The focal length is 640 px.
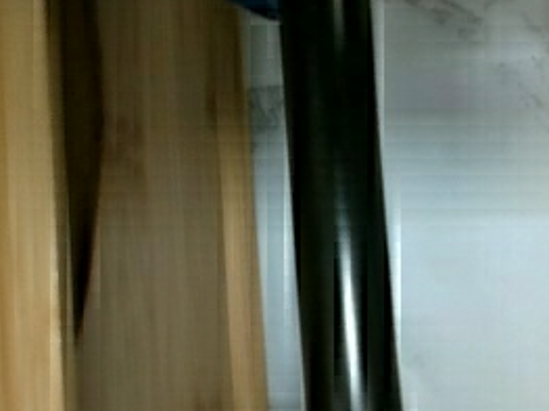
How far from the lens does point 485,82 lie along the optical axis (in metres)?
0.216

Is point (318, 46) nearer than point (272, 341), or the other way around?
point (318, 46)

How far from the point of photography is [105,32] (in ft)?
0.460

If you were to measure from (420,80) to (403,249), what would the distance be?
0.060m

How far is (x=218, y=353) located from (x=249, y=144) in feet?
0.245

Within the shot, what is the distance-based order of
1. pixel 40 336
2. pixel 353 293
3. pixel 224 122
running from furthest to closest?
pixel 224 122
pixel 353 293
pixel 40 336

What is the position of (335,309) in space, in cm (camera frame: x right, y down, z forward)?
(1.3, 2.2, 13.8)

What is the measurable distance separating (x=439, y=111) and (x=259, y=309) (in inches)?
3.68

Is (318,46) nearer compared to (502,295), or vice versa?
(318,46)

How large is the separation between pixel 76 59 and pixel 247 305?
115 millimetres

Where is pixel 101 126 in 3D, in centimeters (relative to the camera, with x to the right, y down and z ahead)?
(-3.6, -1.7, 13.7)

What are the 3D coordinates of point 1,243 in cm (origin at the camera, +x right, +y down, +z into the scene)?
(-4.5, 0.6, 11.0)

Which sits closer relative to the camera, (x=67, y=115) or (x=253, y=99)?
(x=67, y=115)

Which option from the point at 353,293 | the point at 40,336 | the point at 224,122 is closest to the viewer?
the point at 40,336

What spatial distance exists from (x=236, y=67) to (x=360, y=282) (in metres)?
0.113

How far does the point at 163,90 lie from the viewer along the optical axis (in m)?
0.169

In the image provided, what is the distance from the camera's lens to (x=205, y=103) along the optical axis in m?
0.196

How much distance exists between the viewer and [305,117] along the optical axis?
14.1cm

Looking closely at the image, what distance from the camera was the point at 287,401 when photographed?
9.01 inches

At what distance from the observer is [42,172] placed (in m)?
0.110

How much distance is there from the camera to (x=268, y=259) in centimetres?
23.1

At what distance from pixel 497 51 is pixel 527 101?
0.020 metres

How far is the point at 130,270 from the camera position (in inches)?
5.70
